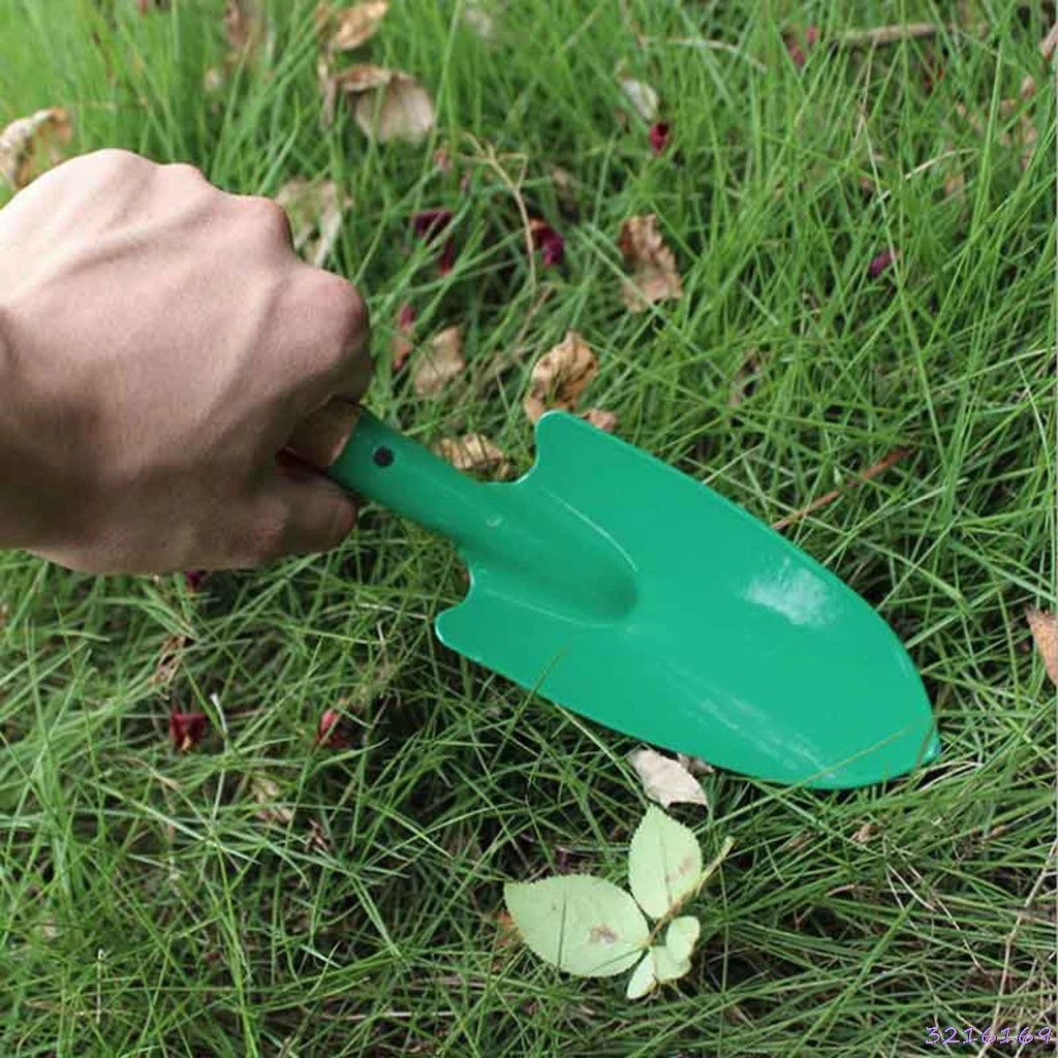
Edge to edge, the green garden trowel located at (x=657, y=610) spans 78 mm.
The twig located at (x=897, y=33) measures 6 mm across.
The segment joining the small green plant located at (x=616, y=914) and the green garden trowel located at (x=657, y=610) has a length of 103 mm.
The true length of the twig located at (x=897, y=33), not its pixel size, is 72 mm.
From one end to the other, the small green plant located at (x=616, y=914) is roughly 64 mm.
